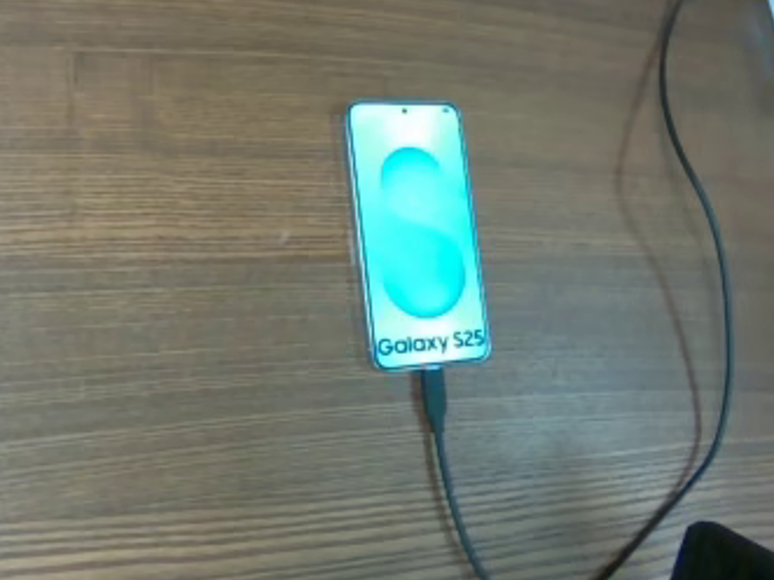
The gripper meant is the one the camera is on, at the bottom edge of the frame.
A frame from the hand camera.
the phone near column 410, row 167 left/right of gripper - right
the phone along-axis offset from fingertips - 334 millimeters
